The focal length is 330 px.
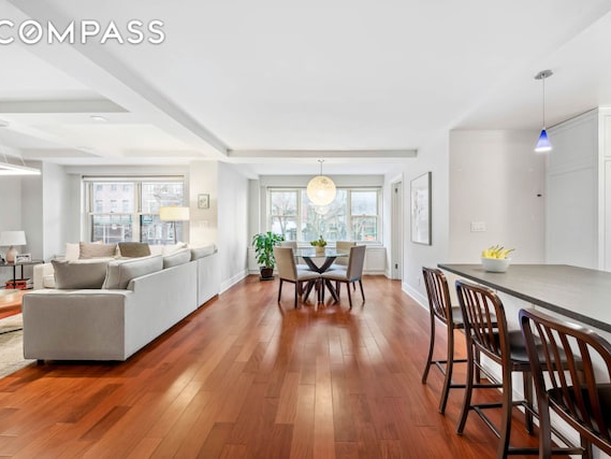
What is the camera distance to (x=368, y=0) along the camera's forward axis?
180cm

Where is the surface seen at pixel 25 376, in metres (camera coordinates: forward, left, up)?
(2.69, 2.19, -1.15)

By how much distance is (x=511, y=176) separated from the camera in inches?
155

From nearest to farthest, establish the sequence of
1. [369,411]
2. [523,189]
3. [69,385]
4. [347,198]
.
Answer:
[369,411] < [69,385] < [523,189] < [347,198]

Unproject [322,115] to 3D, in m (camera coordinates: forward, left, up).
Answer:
(3.68, -0.19, 1.25)

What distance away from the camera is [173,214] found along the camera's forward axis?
5884 millimetres

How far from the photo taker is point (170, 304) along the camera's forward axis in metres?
3.77

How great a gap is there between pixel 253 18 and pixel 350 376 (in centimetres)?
255

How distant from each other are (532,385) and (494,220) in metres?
2.47

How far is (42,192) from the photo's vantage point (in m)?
6.39

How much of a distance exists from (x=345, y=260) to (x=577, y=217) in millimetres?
3962

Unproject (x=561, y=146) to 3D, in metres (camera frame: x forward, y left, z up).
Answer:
(3.69, -2.89, 0.93)

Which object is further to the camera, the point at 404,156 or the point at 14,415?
the point at 404,156

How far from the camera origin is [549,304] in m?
1.41

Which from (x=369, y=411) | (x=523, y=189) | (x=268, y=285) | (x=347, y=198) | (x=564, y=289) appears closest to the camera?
(x=564, y=289)

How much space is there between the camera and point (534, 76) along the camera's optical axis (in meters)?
2.59

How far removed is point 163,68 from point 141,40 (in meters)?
0.43

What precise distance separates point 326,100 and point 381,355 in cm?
246

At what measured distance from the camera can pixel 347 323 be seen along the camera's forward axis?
404cm

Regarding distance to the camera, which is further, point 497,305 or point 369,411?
point 369,411

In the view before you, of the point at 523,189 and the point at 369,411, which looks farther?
the point at 523,189

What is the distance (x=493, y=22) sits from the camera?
1955 mm

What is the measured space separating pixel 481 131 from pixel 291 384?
3.55 metres
